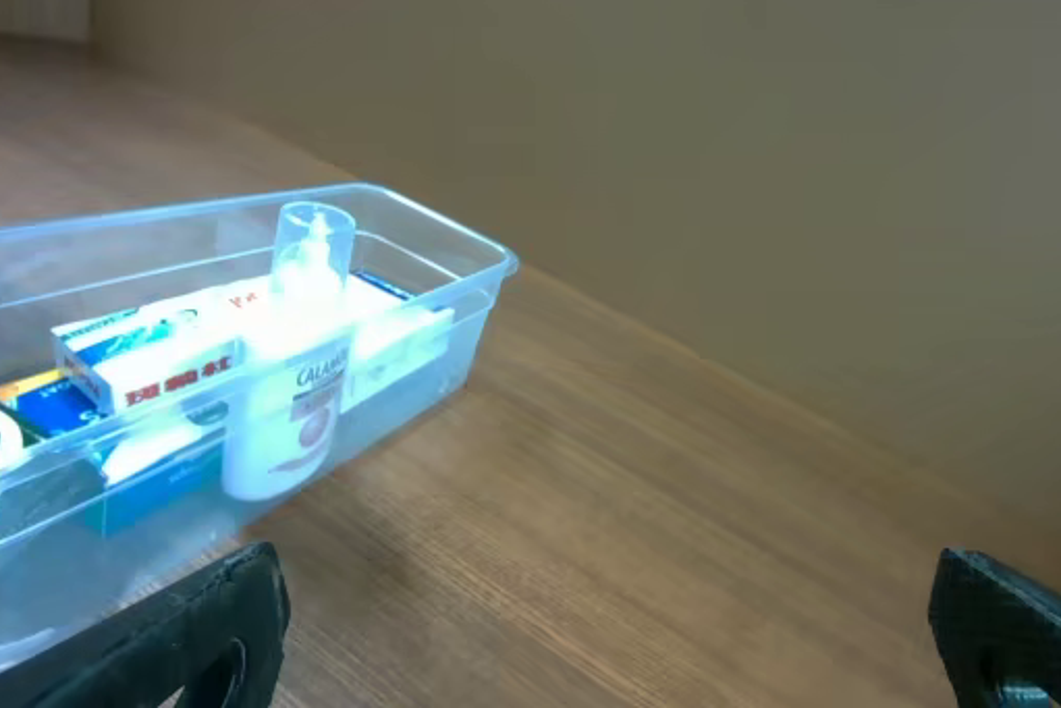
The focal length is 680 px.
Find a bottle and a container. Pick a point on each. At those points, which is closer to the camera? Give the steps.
Bottle: at (293, 403), depth ≈ 29.0 cm
Container: at (82, 538), depth ≈ 22.4 cm
Depths: 22.4 < 29.0
Closer: container
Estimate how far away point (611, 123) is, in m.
0.615
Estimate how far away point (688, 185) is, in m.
0.605
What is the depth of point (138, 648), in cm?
6.5
